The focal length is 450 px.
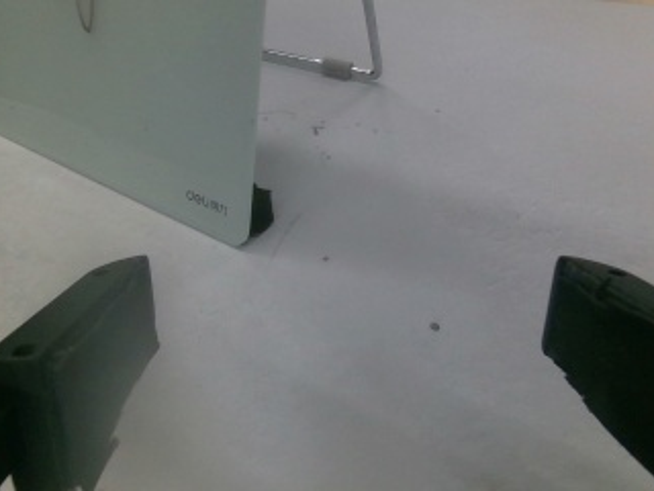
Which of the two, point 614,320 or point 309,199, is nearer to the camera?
point 614,320

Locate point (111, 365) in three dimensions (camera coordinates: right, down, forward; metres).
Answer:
(-0.033, 0.018, 0.067)

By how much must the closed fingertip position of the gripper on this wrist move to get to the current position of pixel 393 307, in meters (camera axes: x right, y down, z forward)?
(0.018, 0.014, 0.035)

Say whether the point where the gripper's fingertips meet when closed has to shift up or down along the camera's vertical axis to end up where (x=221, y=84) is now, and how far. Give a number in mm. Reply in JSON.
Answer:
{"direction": "up", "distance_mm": 61}

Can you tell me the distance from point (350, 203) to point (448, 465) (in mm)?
105

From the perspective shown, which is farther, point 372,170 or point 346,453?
point 372,170

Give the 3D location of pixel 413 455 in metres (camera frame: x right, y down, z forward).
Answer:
(0.022, 0.054, 0.115)

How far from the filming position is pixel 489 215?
17.6cm

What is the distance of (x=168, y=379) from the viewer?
13.4 centimetres

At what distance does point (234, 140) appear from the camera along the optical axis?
0.15 metres

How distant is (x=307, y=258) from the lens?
16.6cm

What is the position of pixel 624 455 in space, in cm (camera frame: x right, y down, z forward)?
(7.4, 5.2, 11.3)

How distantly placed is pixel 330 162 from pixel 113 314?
15.3cm

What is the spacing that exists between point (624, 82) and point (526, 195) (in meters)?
0.12

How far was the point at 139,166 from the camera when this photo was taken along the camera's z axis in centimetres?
18.6

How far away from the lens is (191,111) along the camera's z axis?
16.0 cm

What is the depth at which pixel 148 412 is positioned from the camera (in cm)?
12.7

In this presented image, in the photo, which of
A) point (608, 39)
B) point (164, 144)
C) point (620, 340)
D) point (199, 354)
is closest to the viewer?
point (620, 340)

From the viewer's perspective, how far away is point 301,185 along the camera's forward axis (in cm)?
19.7

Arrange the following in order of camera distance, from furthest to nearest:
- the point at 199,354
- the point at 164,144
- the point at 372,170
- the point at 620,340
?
the point at 372,170 > the point at 164,144 > the point at 199,354 > the point at 620,340

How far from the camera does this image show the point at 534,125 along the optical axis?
217 mm

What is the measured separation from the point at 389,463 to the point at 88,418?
0.262 feet

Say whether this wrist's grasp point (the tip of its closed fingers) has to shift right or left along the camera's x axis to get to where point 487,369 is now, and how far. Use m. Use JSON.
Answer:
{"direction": "right", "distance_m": 0.043}

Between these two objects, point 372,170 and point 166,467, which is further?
point 372,170

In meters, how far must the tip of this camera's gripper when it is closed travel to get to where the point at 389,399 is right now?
0.04

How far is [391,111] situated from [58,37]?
0.16 meters

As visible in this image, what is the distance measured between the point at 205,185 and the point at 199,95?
0.03 m
